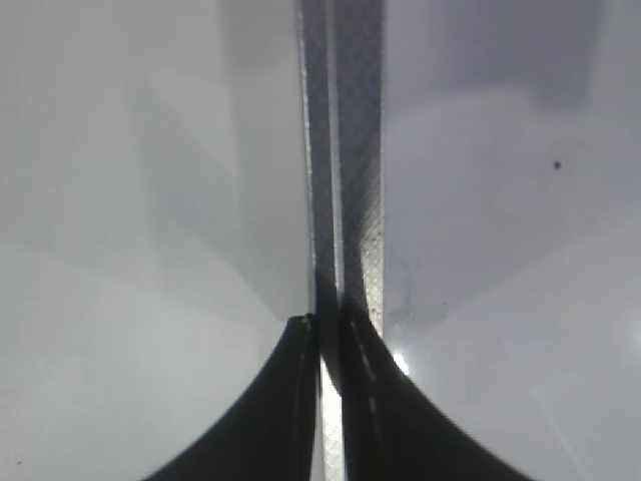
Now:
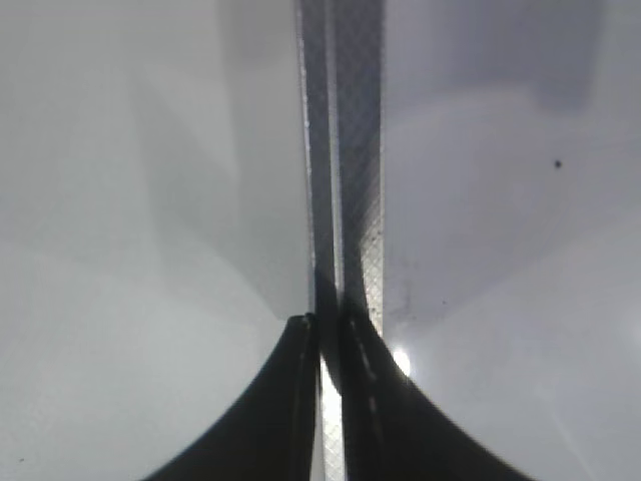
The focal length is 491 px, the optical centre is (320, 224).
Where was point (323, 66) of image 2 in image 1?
[322, 66]
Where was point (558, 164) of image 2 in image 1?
[557, 165]
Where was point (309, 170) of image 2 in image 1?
[308, 170]
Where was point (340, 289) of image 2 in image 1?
[340, 289]
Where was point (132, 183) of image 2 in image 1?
[131, 183]
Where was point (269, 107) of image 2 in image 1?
[268, 107]
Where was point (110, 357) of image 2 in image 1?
[108, 358]
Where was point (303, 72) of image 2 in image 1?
[302, 72]
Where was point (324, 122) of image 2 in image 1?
[322, 122]
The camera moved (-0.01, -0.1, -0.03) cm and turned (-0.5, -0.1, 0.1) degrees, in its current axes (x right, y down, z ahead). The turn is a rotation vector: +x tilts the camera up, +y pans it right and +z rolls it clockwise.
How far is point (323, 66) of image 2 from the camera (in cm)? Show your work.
Same point in image 1: (322, 66)
Lens distortion: small
Corrected for the turn = (322, 66) rotated by (0.5, 0.1, -0.1) degrees = (323, 61)
Parallax in y = 61 - 66 = -5 px, too small to triangulate
Depth ~ 10.0 cm
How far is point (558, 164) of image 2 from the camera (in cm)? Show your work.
Same point in image 1: (557, 165)
Lens distortion: small
Corrected for the turn = (557, 165) rotated by (0.5, 0.1, -0.1) degrees = (558, 160)
Parallax in y = 160 - 164 = -4 px, too small to triangulate
Depth ~ 11.1 cm
